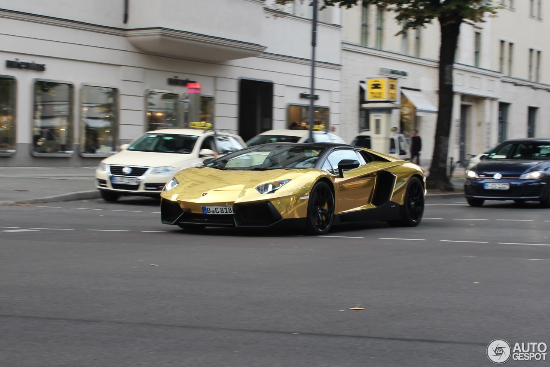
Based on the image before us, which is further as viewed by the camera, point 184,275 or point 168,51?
point 168,51

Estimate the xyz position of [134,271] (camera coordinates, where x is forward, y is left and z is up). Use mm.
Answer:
(7141, 1217, -764)

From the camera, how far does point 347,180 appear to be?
36.2 feet

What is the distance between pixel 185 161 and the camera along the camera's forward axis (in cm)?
1599

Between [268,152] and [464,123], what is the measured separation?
37.7m

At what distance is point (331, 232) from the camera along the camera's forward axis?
36.6 ft

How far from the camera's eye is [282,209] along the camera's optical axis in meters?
9.79

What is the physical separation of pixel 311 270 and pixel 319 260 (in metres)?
0.67

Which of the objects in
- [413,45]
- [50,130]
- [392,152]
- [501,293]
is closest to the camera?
[501,293]

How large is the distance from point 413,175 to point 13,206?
6939mm

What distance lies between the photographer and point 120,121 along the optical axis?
25.9m

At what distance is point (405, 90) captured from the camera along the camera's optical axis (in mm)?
39656

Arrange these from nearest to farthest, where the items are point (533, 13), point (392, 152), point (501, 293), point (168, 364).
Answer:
point (168, 364)
point (501, 293)
point (392, 152)
point (533, 13)

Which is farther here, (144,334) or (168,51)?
(168,51)

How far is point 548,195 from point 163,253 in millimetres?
11208

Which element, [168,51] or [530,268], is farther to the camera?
[168,51]

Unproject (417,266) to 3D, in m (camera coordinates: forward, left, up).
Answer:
(7.97, -1.37, -0.80)

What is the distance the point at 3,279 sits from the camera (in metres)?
6.57

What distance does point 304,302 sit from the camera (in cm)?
595

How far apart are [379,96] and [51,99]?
9544 mm

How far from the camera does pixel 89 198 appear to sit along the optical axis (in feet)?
54.6

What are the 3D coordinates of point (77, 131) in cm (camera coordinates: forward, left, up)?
(2452, 585, 154)

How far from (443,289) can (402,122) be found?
33387mm
